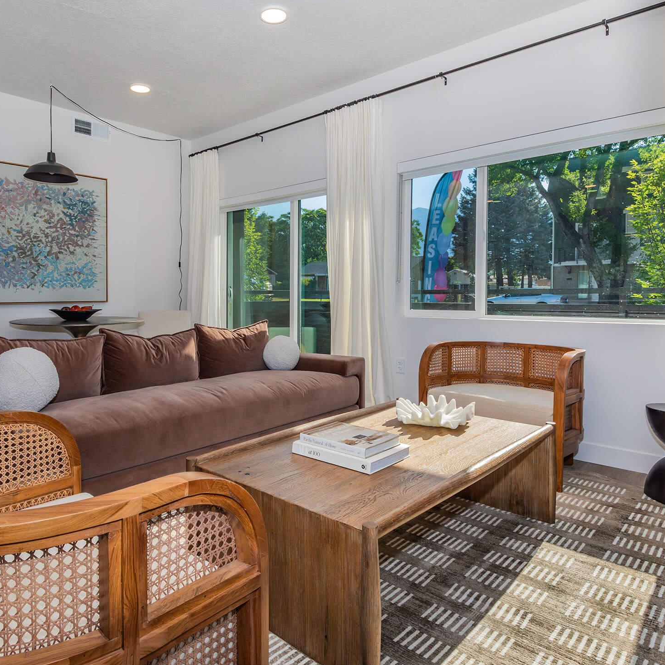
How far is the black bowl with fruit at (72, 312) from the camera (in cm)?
396.7
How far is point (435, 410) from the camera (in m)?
2.236
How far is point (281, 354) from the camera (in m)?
3.613
